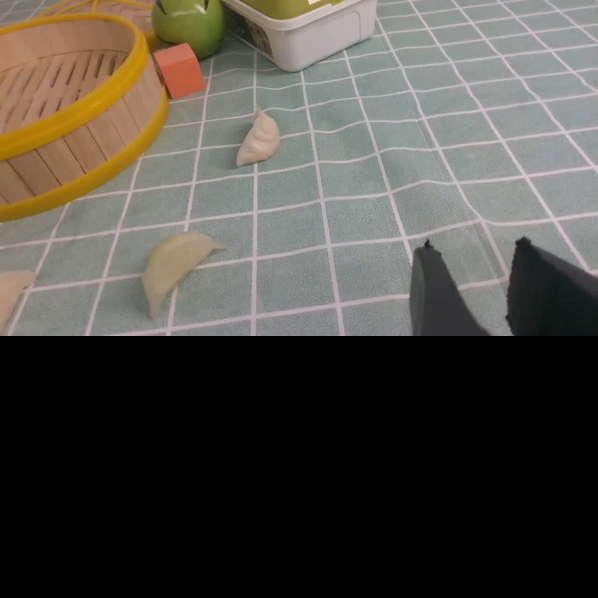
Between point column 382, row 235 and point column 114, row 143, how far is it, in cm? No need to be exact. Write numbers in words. twenty-two centimetres
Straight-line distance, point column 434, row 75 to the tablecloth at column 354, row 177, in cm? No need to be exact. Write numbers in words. fifteen centimetres
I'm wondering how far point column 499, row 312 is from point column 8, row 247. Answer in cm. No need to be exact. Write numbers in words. thirty-two centimetres
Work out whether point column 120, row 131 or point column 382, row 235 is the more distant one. point column 120, row 131
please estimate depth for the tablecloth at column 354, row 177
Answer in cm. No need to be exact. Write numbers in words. thirty-one centimetres
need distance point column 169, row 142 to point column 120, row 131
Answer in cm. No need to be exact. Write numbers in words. four centimetres
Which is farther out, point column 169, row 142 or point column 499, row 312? point column 169, row 142
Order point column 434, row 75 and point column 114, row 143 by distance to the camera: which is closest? point column 114, row 143
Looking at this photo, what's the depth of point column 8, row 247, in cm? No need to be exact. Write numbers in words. twenty-nine centimetres
